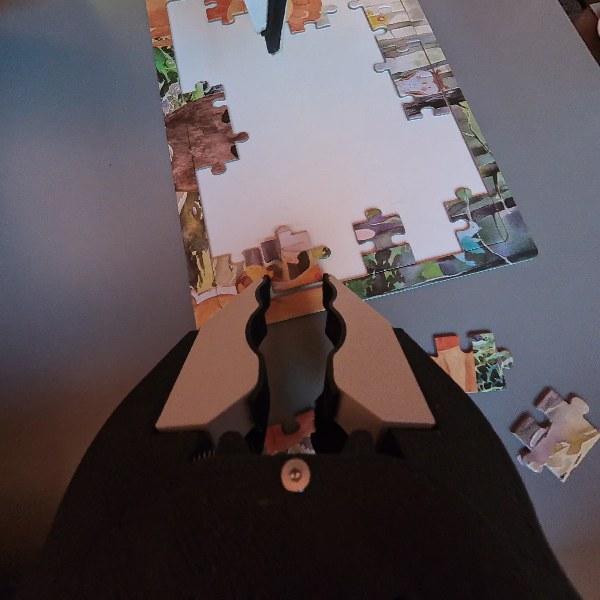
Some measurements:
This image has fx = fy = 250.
In camera coordinates, the puzzle board seen at column 325, row 146 has a depth of 7 inches.
The segment joining the spot at column 45, row 537 and the puzzle board seen at column 325, row 146 has a length of 11 inches.
Of the spot at column 340, row 214 and the spot at column 169, row 471, the one sitting further away is the spot at column 340, row 214.
Looking through the camera, the spot at column 534, row 33 is about 8 inches away.
